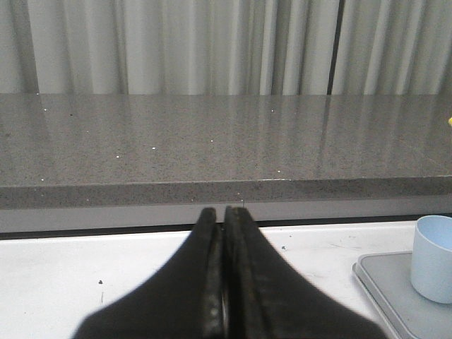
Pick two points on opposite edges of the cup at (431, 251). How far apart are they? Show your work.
True span ≈ 9.9 cm
Edges: (431, 215), (431, 299)
Span in pixels = 299 - 215 = 84 px
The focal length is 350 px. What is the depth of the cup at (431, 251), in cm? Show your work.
Depth = focal length × true span / span in pixels = 350 × 9.9 / 84 = 41.2 cm
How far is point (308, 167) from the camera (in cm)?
64.1
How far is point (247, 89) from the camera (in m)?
1.254
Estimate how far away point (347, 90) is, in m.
1.277
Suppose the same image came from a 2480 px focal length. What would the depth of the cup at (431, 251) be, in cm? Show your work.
Depth = focal length × true span / span in pixels = 2480 × 9.9 / 84 = 292.3 cm
